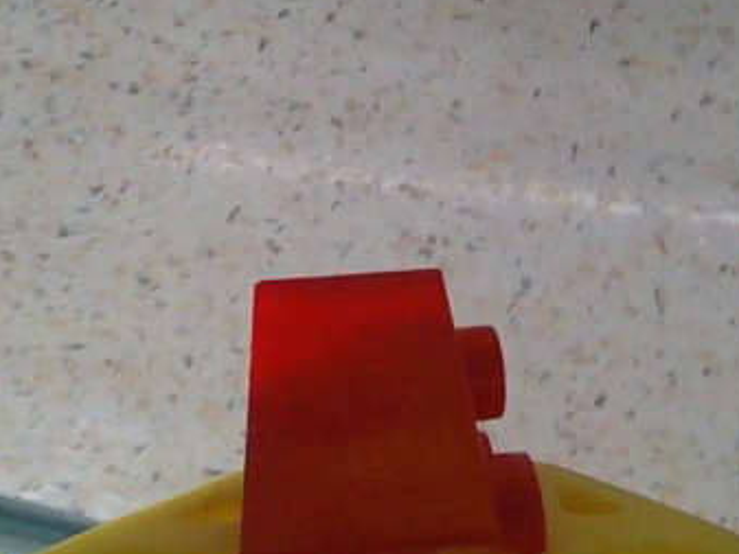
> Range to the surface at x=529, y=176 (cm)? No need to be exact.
17 cm.
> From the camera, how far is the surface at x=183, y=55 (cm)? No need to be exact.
18 cm.
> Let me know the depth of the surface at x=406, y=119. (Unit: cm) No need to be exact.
17 cm.
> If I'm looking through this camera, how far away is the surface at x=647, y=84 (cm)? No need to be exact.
16 cm.
